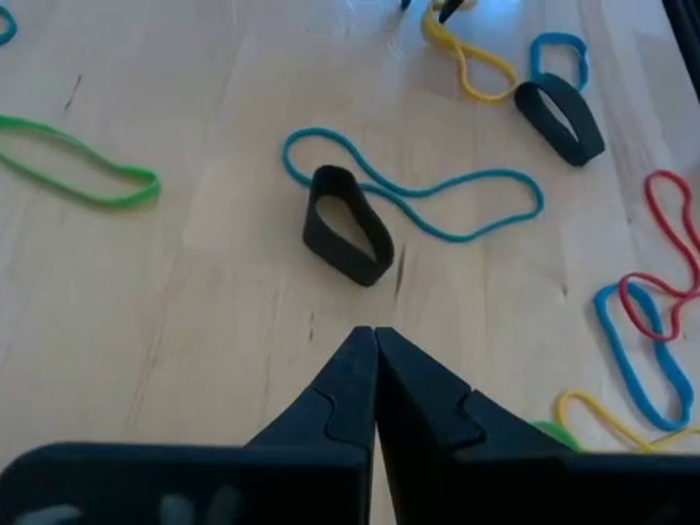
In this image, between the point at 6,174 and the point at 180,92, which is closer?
the point at 6,174

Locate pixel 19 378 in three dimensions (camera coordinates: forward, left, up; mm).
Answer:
(150, 112, -39)

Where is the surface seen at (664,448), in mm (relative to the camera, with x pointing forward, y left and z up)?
(217, -138, -82)

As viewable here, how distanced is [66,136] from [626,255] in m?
0.287

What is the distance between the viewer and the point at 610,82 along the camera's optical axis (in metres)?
0.345

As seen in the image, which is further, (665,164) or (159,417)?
(665,164)

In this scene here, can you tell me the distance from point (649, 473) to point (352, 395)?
0.139 feet

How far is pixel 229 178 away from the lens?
212 mm

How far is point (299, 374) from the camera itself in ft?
0.593

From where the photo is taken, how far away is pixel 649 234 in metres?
0.282

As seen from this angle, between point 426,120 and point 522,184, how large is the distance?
0.210 feet

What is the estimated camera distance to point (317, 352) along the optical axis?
187mm

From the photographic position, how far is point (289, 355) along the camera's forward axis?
0.183 meters

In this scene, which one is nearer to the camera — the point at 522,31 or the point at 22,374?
the point at 22,374

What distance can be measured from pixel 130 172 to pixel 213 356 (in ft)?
0.294

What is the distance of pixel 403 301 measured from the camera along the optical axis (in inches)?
8.27

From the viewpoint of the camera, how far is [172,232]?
0.192 m
